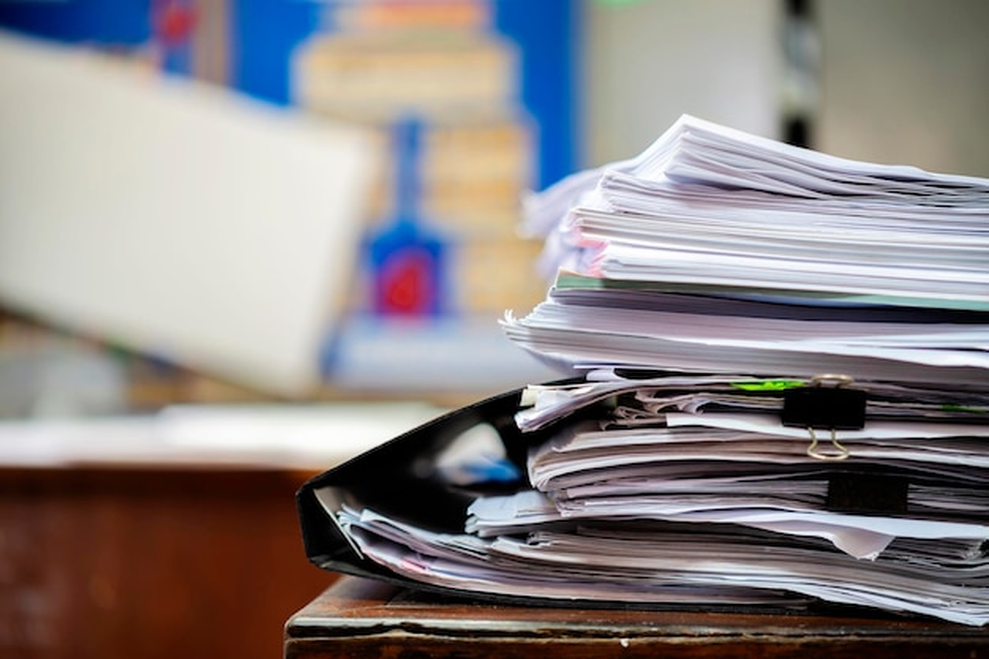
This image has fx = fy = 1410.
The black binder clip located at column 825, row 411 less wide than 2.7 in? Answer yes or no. Yes.
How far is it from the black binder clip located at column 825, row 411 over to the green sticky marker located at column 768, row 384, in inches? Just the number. 1.0
